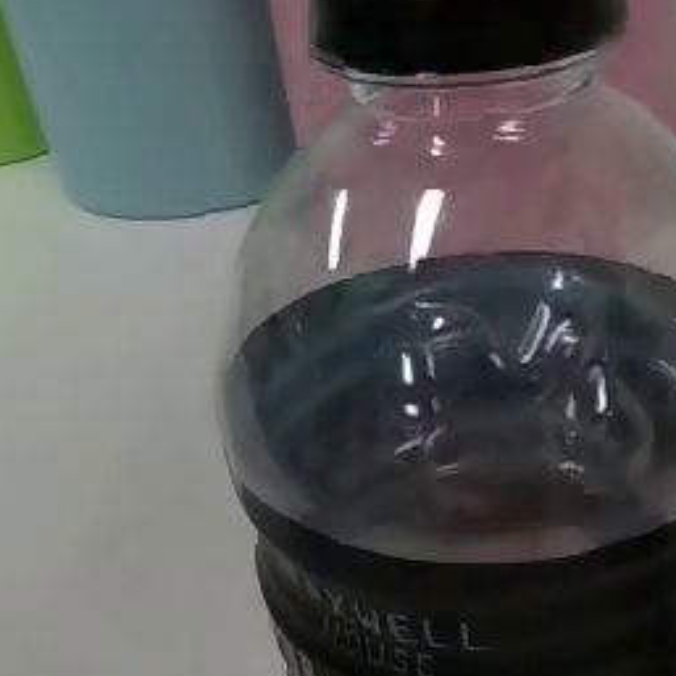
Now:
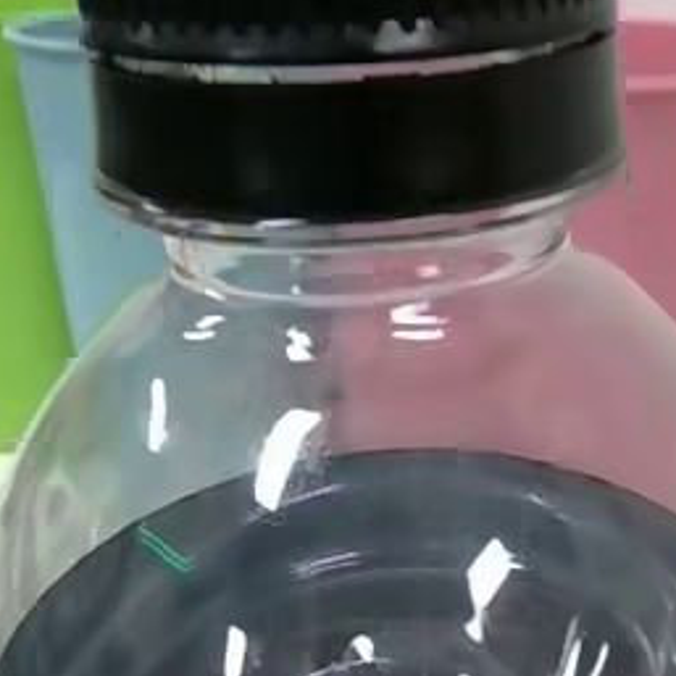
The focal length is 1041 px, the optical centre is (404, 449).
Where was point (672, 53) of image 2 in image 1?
out of view
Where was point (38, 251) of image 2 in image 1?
out of view
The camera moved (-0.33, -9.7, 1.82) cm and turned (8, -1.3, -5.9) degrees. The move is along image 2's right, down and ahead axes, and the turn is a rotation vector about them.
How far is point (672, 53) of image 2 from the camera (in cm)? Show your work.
In image 1: out of view, so can't triangulate
Depth by eye ≈ 39.3 cm
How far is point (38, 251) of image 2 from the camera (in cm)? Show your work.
In image 1: out of view, so can't triangulate
Depth by eye ≈ 50.2 cm
